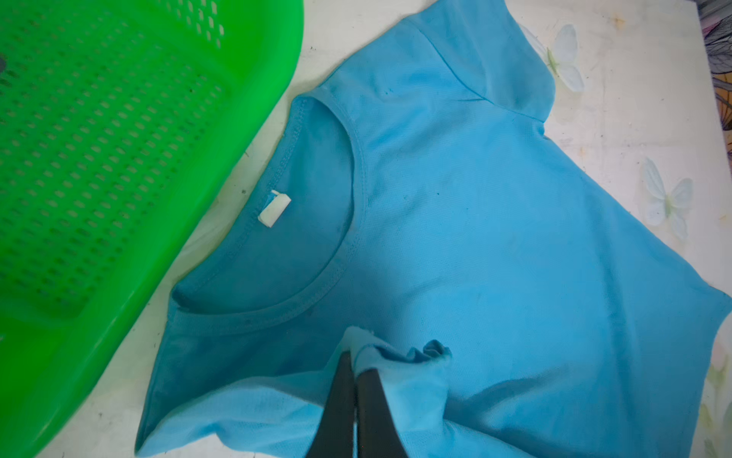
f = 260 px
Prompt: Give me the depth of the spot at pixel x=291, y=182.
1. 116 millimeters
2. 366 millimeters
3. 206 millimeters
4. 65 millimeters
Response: 3

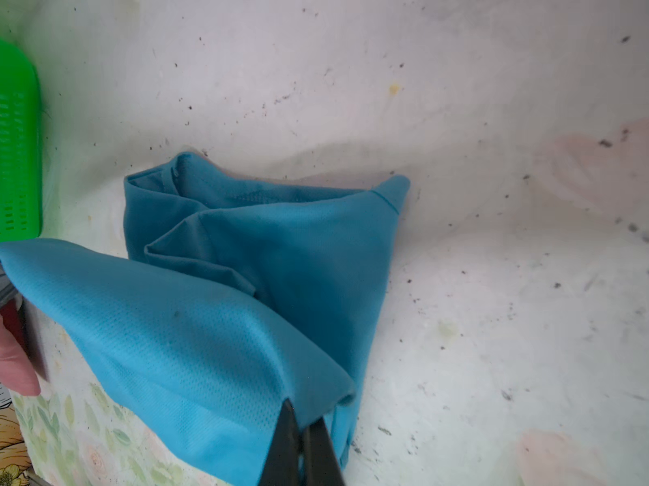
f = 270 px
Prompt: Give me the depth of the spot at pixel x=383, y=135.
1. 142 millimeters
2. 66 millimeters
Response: 1

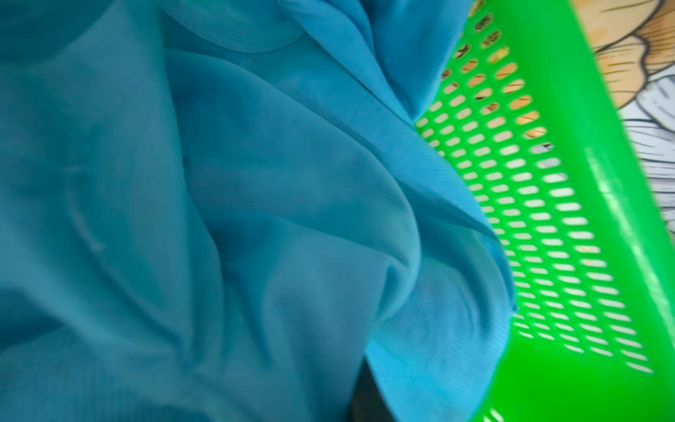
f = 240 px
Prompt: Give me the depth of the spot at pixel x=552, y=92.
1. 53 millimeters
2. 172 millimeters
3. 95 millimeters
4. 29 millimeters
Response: 3

